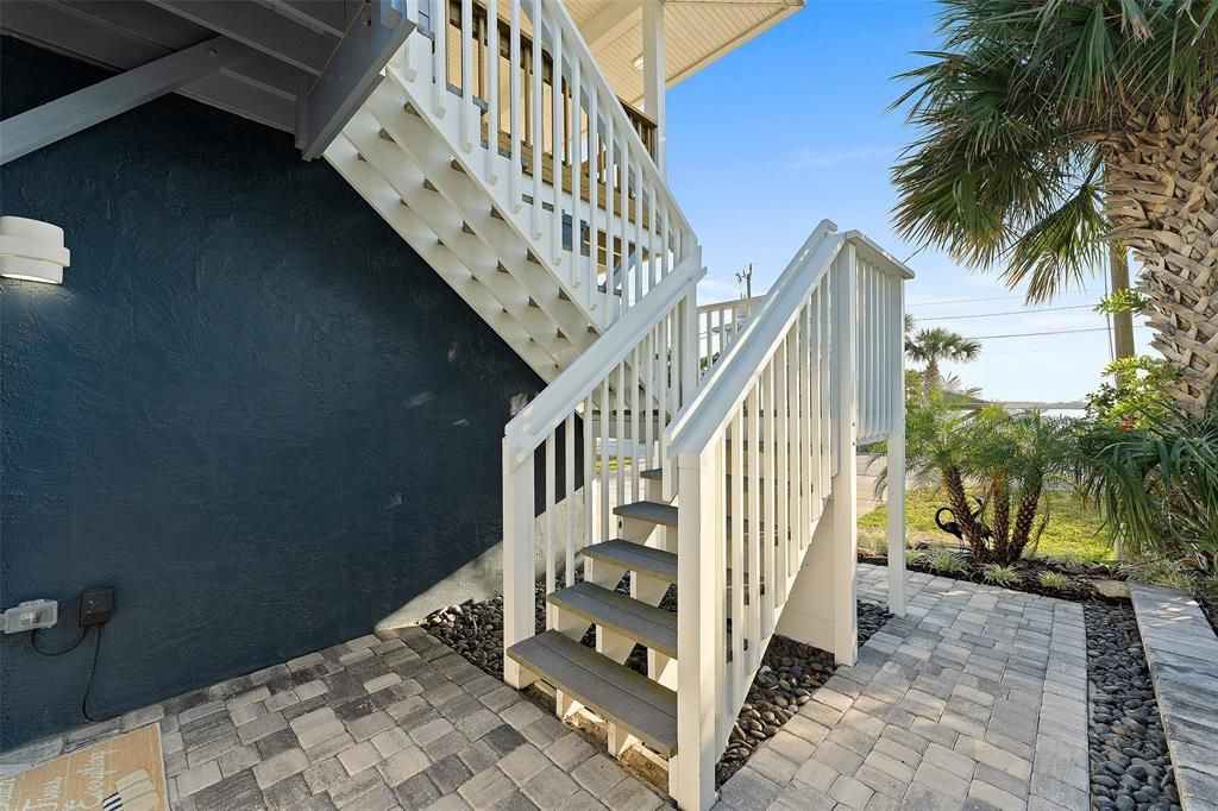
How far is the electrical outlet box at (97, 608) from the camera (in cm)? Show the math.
Endpoints: (97, 586), (97, 626)
True size ≈ 15.9 cm
Apparent size = 626 − 586 = 40 px
Focal length ≈ 500 px
Distance from the camera = focal length × true size ÷ apparent size = 500 × 15.9 ÷ 40 = 198.8 cm
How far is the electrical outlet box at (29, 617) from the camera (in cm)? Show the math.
Endpoints: (0, 620), (58, 611)
True size ≈ 22.0 cm
Apparent size = √((58 − 0)² + (620 − 611)²) = 59 px
Distance from the camera = focal length × true size ÷ apparent size = 500 × 22.0 ÷ 59 = 186.4 cm
